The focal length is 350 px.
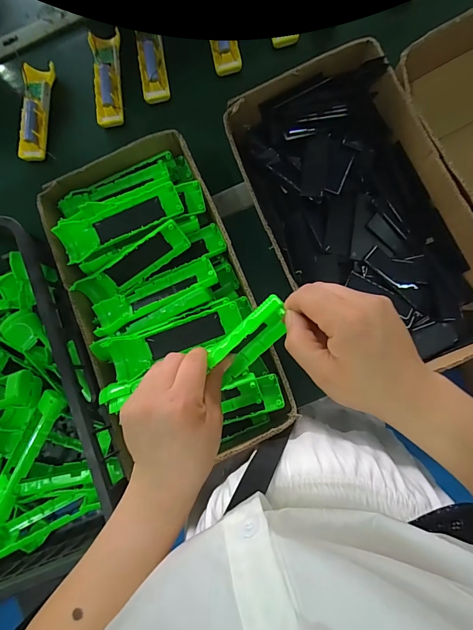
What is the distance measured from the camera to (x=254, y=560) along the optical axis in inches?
7.80

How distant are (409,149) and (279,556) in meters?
0.504

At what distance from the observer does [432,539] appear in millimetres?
219

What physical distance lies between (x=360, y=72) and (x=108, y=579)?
0.615 metres

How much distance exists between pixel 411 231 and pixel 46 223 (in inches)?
19.95

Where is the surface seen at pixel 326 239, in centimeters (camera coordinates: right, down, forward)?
(12.0, -10.2, 47.3)

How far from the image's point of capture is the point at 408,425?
0.751 feet

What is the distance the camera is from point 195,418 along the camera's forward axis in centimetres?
24.8

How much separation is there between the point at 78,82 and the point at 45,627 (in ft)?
2.462

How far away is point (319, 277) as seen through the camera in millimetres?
467

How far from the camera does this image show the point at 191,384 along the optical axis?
255mm

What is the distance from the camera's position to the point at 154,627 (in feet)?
0.603

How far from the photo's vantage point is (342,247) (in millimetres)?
466

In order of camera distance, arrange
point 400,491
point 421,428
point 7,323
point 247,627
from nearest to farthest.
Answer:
point 247,627
point 421,428
point 400,491
point 7,323

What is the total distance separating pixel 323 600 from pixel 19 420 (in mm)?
500

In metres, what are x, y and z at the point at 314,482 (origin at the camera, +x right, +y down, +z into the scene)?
(0.072, 0.154, 0.326)

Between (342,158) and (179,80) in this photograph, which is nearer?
(342,158)

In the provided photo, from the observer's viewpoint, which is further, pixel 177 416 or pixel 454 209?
pixel 454 209

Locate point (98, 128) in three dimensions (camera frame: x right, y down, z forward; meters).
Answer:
(-0.236, -0.319, 0.606)

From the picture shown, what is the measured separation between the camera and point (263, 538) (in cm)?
20.7

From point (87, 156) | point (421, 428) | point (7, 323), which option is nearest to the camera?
point (421, 428)

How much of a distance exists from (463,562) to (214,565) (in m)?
0.148
